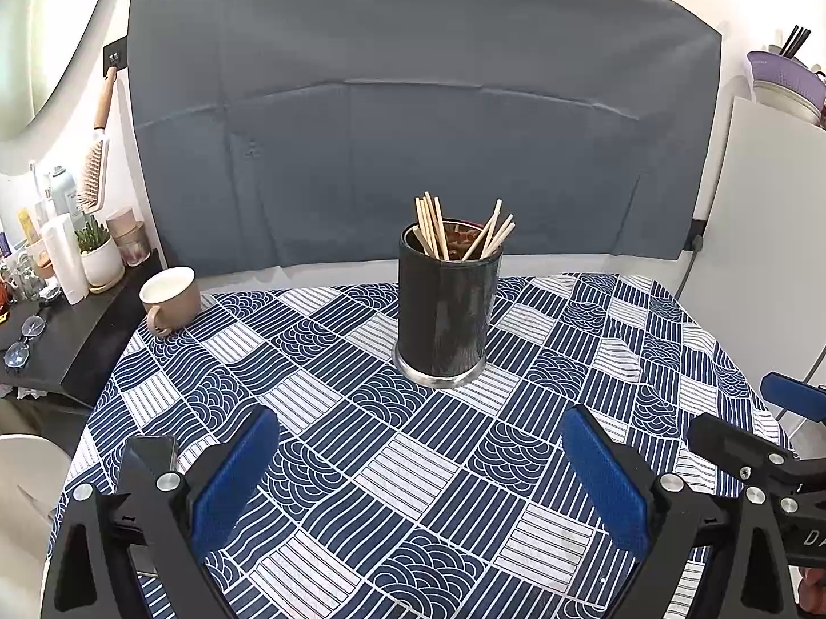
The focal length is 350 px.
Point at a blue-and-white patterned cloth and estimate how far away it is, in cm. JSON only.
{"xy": [421, 534], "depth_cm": 25.8}
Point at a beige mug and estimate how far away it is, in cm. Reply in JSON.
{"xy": [170, 297], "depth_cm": 40.8}
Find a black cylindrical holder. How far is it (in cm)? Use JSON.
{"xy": [446, 300], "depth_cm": 33.6}
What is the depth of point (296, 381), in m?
0.40
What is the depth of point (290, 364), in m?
0.42
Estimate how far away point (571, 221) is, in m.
0.63
